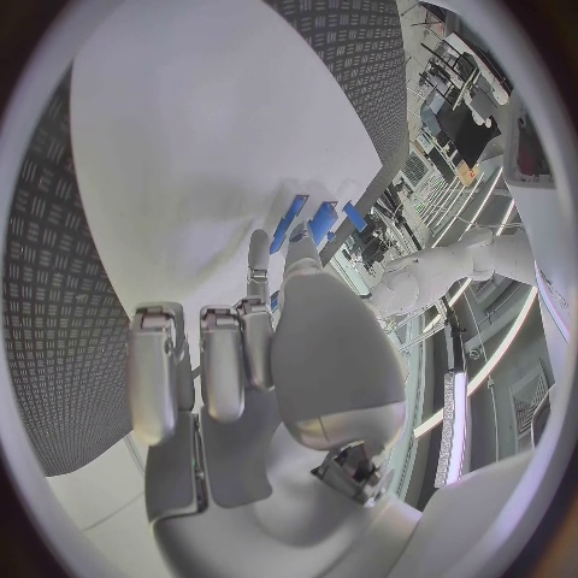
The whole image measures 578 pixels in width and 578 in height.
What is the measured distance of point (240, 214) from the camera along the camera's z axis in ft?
0.324

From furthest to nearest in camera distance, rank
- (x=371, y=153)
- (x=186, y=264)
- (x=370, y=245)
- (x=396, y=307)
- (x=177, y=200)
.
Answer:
1. (x=370, y=245)
2. (x=396, y=307)
3. (x=371, y=153)
4. (x=186, y=264)
5. (x=177, y=200)

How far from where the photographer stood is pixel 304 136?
0.085 metres

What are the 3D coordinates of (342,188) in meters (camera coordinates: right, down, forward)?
(0.077, -0.104, 0.188)

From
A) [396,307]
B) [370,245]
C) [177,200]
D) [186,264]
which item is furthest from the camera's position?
[370,245]

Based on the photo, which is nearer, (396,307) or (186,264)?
(186,264)

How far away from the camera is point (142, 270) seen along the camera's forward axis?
2.66 inches

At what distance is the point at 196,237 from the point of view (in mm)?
85

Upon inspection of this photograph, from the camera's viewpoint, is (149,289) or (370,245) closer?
(149,289)

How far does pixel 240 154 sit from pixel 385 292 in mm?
358

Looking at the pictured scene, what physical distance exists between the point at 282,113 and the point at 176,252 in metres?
0.082

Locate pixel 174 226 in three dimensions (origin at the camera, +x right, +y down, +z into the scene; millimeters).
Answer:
(-54, -24, 67)

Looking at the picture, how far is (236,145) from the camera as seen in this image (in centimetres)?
6.2

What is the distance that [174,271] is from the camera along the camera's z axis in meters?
0.087

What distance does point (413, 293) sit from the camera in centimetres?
29.1

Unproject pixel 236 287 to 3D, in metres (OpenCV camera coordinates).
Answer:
(-0.052, -0.001, 0.176)

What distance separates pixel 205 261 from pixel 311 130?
100mm

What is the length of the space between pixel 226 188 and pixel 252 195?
0.069 ft

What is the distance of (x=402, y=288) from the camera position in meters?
0.300

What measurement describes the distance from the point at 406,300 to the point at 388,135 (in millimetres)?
267

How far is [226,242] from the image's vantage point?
10.9 cm

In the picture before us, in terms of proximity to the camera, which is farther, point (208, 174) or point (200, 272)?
point (200, 272)

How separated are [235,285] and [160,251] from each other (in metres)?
0.104
